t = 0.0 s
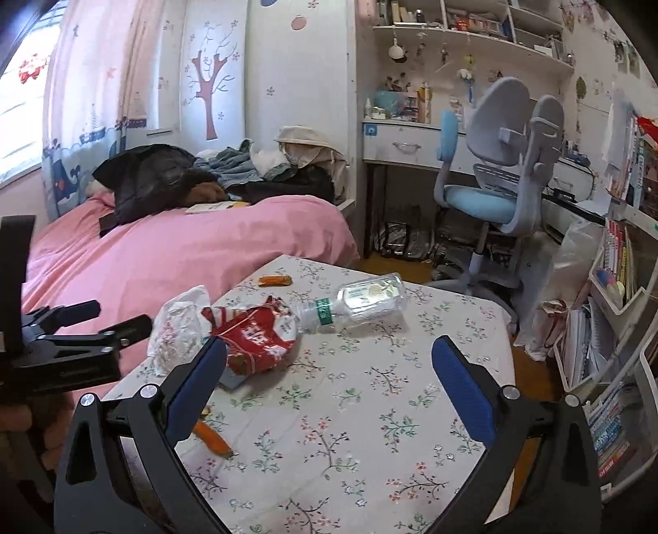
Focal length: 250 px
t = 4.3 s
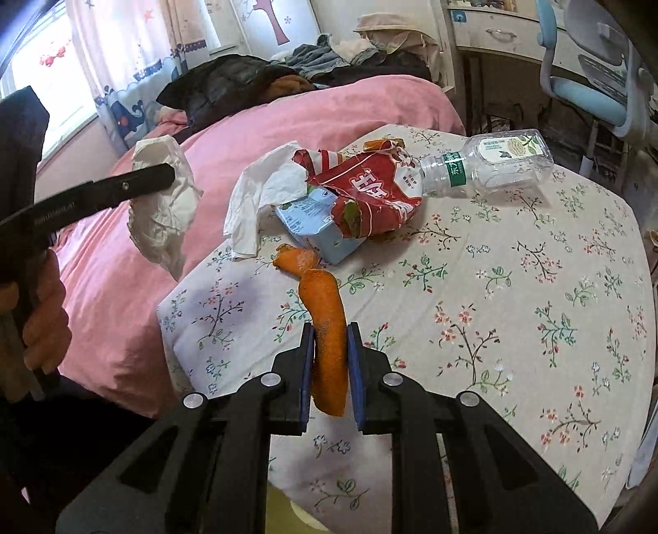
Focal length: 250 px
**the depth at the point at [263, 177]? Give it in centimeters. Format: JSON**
{"value_cm": 27.6}

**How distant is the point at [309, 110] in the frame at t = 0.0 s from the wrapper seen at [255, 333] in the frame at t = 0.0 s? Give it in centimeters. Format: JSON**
{"value_cm": 114.6}

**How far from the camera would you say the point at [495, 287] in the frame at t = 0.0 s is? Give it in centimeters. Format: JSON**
{"value_cm": 98.0}

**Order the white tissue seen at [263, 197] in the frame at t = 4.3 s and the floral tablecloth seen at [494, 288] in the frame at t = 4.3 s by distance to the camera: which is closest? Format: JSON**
{"value": "floral tablecloth"}

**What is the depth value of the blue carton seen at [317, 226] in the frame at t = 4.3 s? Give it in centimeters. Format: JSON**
{"value_cm": 20.5}

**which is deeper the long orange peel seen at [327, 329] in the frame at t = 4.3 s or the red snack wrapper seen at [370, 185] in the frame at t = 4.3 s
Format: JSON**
{"value": "red snack wrapper"}

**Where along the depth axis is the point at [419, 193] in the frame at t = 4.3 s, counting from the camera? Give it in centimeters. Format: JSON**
{"value_cm": 22.7}

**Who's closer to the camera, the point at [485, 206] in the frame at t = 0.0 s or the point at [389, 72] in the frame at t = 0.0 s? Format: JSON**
{"value": "point at [485, 206] in the frame at t = 0.0 s"}

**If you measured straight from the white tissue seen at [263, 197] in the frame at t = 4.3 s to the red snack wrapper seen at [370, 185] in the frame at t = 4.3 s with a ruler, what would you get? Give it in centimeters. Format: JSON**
{"value_cm": 11.5}

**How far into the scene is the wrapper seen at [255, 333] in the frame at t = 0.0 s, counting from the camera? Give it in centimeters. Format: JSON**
{"value_cm": 30.2}

